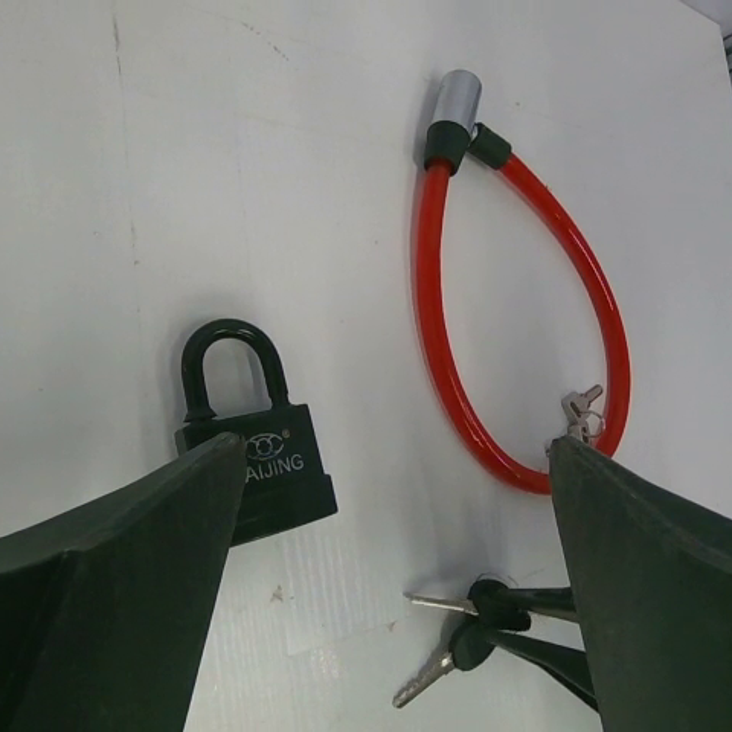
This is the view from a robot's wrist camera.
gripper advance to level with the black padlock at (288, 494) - 3.1 centimeters
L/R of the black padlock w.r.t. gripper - left
